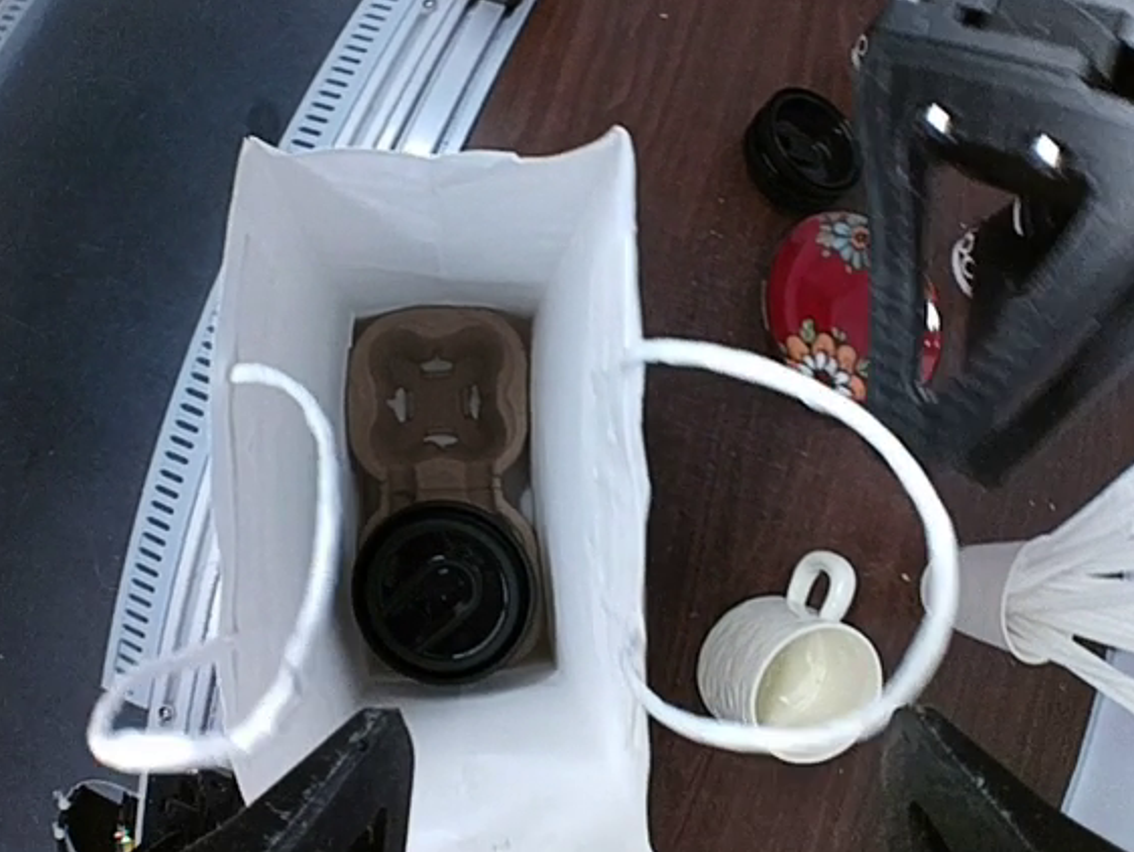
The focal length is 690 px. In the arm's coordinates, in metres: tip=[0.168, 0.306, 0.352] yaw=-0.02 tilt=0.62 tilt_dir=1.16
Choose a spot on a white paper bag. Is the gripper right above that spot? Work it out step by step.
White paper bag: at (339, 235)
Spot straight below the gripper: (519, 585)
Offset right in the image ~ -0.078 m
Offset up in the image ~ 0.140 m
Image right, in the arm's axes = (cos(yaw), sin(yaw)) = (cos(-0.02), sin(-0.02)) = (1.000, -0.020)
Image up, in the arm's axes = (-sin(yaw), cos(yaw)) = (0.020, 1.000)
Move = offset right * image right + offset up * image up = -0.078 * (1.000, -0.020) + 0.140 * (0.020, 1.000) = (-0.075, 0.142) m
New position = tip + move = (0.168, 0.306) + (-0.075, 0.142) = (0.093, 0.448) m
Length of the move = sqrt((-0.075)**2 + 0.142**2) = 0.161 m
Lined up (within 0.02 m)? 0.161 >= 0.02, so no
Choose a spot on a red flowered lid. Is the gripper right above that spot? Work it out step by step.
Red flowered lid: at (820, 285)
Spot straight below the gripper: (519, 585)
Offset right in the image ~ 0.229 m
Offset up in the image ~ 0.193 m
Image right, in the arm's axes = (cos(yaw), sin(yaw)) = (cos(-0.02), sin(-0.02)) = (1.000, -0.020)
Image up, in the arm's axes = (-sin(yaw), cos(yaw)) = (0.020, 1.000)
Move = offset right * image right + offset up * image up = 0.229 * (1.000, -0.020) + 0.193 * (0.020, 1.000) = (0.233, 0.188) m
New position = tip + move = (0.168, 0.306) + (0.233, 0.188) = (0.401, 0.494) m
Length of the move = sqrt(0.233**2 + 0.188**2) = 0.299 m
Lined up (within 0.02 m)? 0.299 >= 0.02, so no
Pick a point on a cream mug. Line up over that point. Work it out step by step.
Cream mug: at (812, 667)
Spot straight below the gripper: (519, 585)
Offset right in the image ~ 0.207 m
Offset up in the image ~ -0.083 m
Image right, in the arm's axes = (cos(yaw), sin(yaw)) = (cos(-0.02), sin(-0.02)) = (1.000, -0.020)
Image up, in the arm's axes = (-sin(yaw), cos(yaw)) = (0.020, 1.000)
Move = offset right * image right + offset up * image up = 0.207 * (1.000, -0.020) + (-0.083) * (0.020, 1.000) = (0.205, -0.087) m
New position = tip + move = (0.168, 0.306) + (0.205, -0.087) = (0.373, 0.219) m
Length of the move = sqrt(0.205**2 + (-0.087)**2) = 0.223 m
Already lined up (within 0.02 m)? 0.223 >= 0.02, so no
